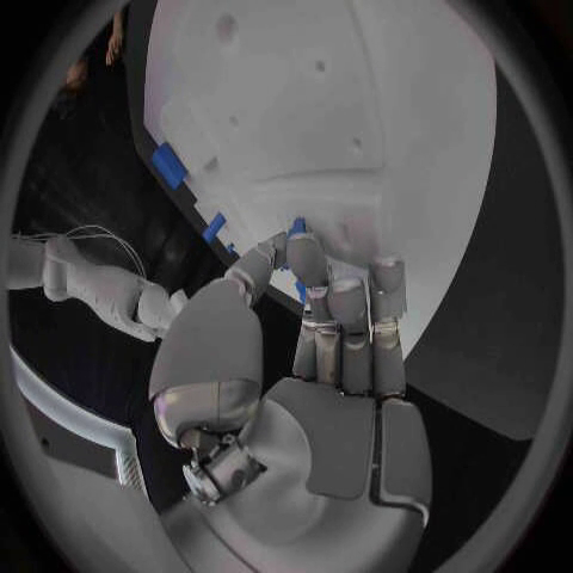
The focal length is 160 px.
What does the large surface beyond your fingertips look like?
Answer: It is a smooth, pale grey or white surface with a few dark spots on it.
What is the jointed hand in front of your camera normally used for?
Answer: It is used for grasping and handling objects.
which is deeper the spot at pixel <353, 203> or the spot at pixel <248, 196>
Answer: spot at pixel <248, 196>
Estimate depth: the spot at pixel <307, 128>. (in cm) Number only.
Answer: 6.5
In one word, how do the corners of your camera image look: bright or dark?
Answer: Dark
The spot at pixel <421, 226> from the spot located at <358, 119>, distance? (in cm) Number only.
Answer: 5.7
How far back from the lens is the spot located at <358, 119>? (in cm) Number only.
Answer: 4.9
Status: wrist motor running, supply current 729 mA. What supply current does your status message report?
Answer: 729 mA
